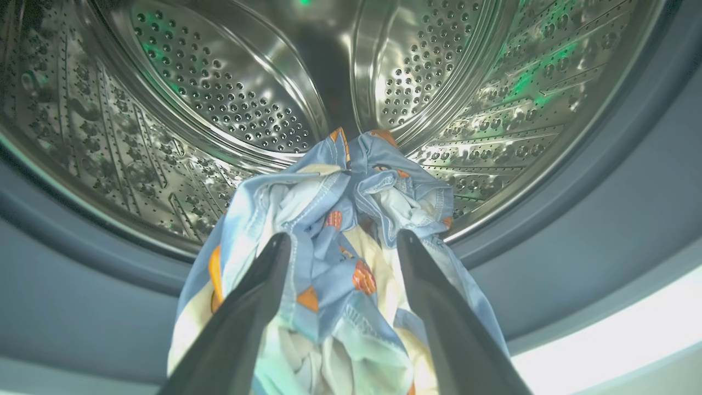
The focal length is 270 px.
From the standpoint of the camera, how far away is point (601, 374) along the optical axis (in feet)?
0.448

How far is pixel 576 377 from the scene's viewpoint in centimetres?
14.0

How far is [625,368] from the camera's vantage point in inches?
5.20

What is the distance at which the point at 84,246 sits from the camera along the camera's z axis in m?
0.148

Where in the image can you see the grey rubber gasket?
(576, 247)

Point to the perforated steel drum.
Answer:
(219,110)

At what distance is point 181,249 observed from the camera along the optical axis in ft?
0.633

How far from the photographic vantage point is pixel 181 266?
0.606ft

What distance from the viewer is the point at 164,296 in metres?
0.162
